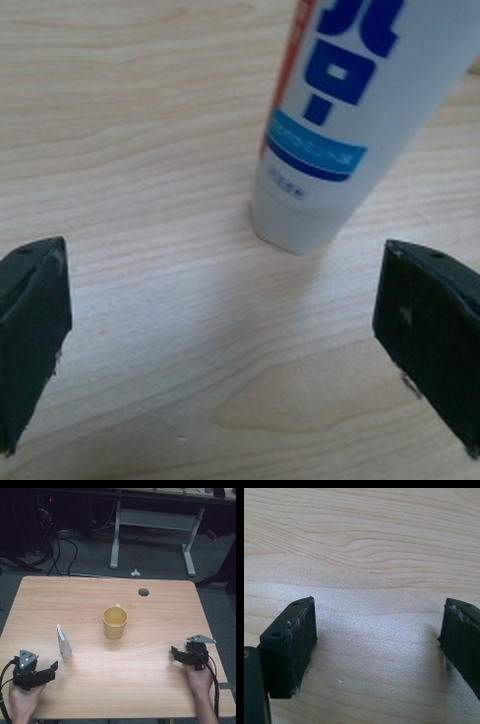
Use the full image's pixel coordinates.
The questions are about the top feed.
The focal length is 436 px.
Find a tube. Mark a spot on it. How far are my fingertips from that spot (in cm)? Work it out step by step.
Where the fingertips would meet: pixel (219, 269), depth ≈ 11.4 cm
Tube: pixel (346, 111), depth ≈ 11.0 cm
Ahead = object depth − fingertip depth = 11.0 − 11.4 = -0.4 cm
Right of the fingertips ≈ 3.2 cm
Down from the fingertips ≈ -4.0 cm
Straight-line distance = √(ahead² + right² + down²) = √((-0.4)² + 3.2² + (-4.0)²) = 5.1 cm
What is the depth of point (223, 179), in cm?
18.4
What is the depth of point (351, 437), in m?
0.131
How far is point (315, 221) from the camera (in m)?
0.146
